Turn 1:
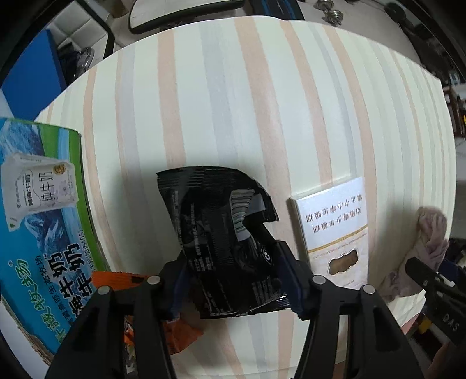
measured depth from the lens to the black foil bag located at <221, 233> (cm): 9.0
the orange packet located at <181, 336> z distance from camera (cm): 10.1
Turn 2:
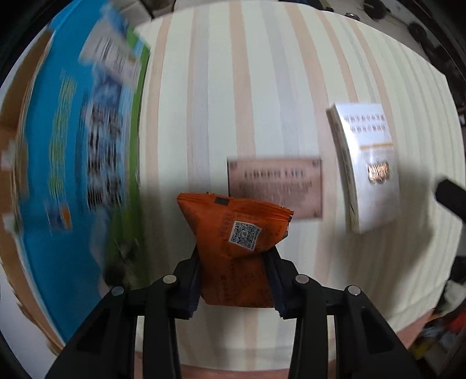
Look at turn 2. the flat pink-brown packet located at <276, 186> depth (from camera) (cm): 12.3
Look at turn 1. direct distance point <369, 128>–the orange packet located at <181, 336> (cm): 21.0
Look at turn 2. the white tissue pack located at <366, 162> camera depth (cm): 11.3
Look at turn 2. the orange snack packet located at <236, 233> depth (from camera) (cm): 9.0
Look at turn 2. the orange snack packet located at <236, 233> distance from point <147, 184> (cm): 8.5
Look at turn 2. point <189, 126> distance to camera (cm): 12.3
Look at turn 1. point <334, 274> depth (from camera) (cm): 11.5
